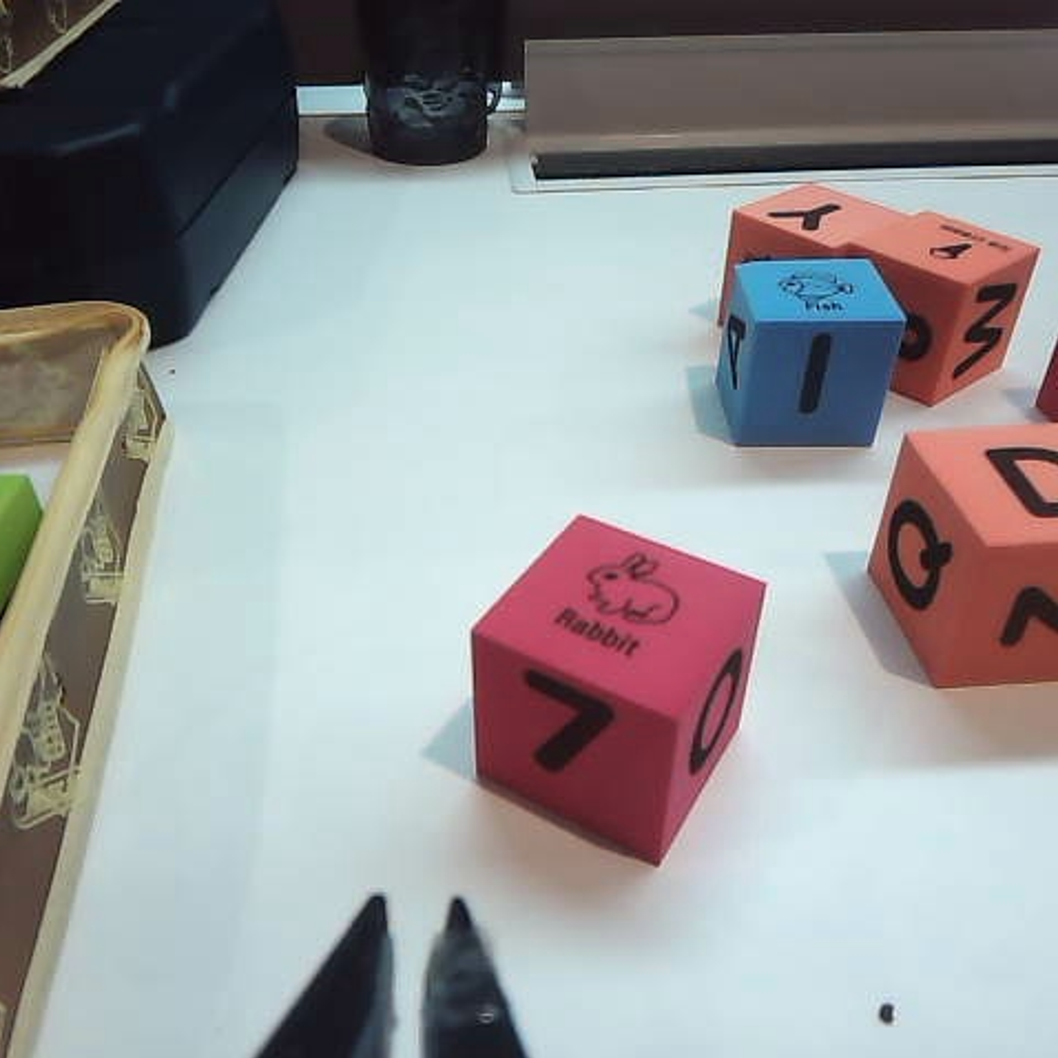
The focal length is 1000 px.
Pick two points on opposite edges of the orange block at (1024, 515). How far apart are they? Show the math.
Actual size ≈ 7.1 cm
Edge pixels: (1019, 425), (1034, 681)
Size in the image = √((1034 - 1019)² + (681 - 425)²) = 256 px
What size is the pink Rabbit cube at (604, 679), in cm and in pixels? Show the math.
Actual size ≈ 7.2 cm
Edge pixels: (552, 822), (655, 541)
Size in the image = √((655 - 552)² + (822 - 541)²) = 299 px
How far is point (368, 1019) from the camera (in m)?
0.082
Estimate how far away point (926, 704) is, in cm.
27.0
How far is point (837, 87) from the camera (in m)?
0.652
